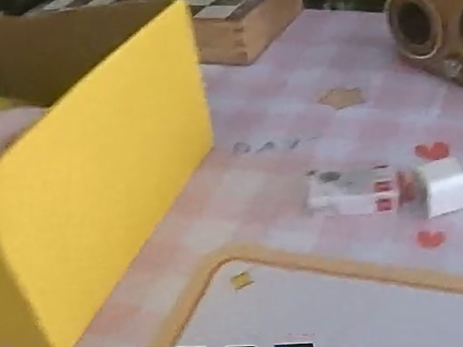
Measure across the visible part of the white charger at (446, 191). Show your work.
Actual size ~ 3.1 cm
Opposite edges: (439, 160), (452, 212)
Size in pixels = sqrt((452 - 439)**2 + (212 - 160)**2) = 54 px
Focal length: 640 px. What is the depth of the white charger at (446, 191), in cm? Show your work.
Distance = focal length * actual size / size in pixels = 640 * 3.1 / 54 = 36.7 cm
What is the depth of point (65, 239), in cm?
31.0
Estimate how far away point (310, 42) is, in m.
0.570
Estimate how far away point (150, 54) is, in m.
0.360
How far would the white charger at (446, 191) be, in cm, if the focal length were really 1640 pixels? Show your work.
Distance = focal length * actual size / size in pixels = 1640 * 3.1 / 54 = 94.1 cm
